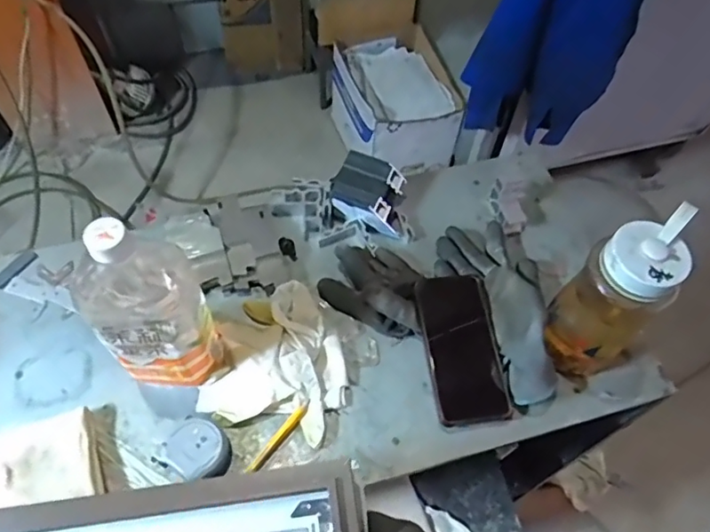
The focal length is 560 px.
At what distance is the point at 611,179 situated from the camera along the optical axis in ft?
6.56

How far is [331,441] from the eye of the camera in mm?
567

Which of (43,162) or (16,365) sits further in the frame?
(43,162)

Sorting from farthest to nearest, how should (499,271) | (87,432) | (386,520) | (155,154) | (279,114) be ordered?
(279,114)
(155,154)
(499,271)
(87,432)
(386,520)

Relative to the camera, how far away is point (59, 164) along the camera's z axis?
1.95 m

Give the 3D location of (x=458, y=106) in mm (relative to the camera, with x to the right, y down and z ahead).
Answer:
(328, -502, 1782)

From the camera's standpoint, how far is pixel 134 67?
2046mm

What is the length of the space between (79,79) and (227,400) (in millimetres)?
1626

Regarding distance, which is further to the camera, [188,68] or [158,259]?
[188,68]

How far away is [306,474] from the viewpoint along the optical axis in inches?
16.76

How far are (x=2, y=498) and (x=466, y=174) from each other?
0.64m

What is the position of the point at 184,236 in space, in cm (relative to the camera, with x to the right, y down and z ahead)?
(-19.9, -3.4, 66.0)

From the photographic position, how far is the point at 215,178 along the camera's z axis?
2013 mm

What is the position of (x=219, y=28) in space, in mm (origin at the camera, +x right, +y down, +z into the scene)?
(-515, -899, 2173)

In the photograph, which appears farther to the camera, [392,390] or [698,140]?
[698,140]

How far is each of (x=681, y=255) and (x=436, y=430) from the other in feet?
0.91

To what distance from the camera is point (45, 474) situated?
52.1 centimetres

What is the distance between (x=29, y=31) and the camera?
1.63 metres

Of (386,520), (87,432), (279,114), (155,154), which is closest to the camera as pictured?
(386,520)

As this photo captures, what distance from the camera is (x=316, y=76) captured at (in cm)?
216.3

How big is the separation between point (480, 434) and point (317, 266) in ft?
0.87

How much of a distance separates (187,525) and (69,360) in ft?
0.77

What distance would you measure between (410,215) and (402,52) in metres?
1.41
